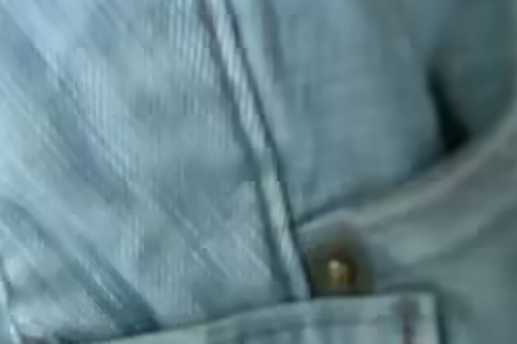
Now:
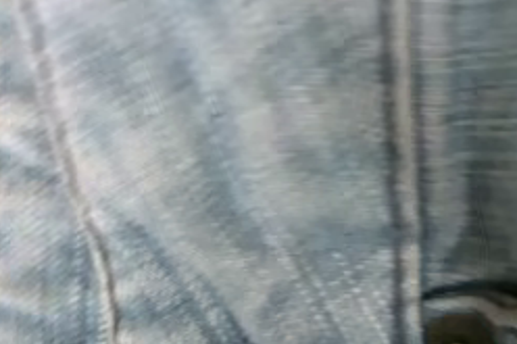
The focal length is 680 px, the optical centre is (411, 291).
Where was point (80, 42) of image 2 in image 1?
moved
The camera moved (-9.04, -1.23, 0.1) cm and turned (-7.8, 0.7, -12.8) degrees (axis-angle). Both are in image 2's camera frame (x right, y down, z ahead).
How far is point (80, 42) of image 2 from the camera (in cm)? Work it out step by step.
Same point in image 1: it moved, so can't triangulate
Estimated depth ≈ 8.3 cm
